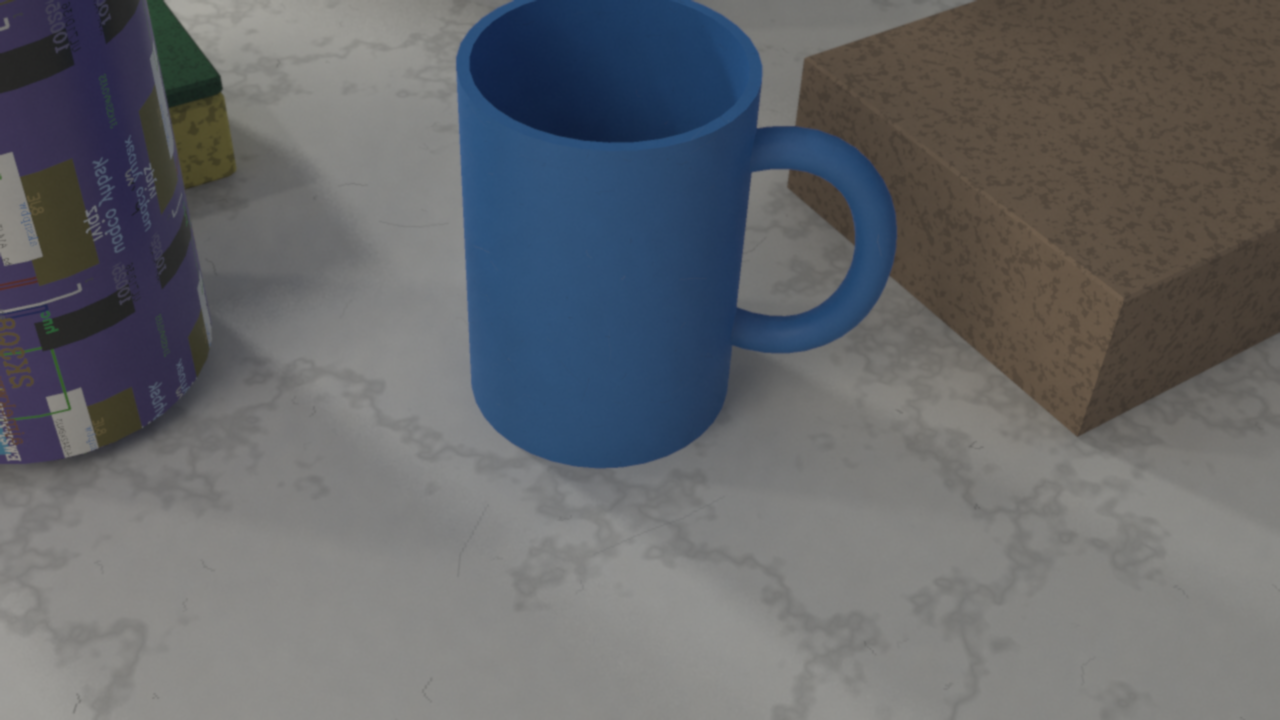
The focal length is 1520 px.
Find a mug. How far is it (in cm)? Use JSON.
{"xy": [628, 224], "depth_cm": 33.3}
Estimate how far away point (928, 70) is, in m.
0.440
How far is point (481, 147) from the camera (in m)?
0.335
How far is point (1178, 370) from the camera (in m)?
0.410
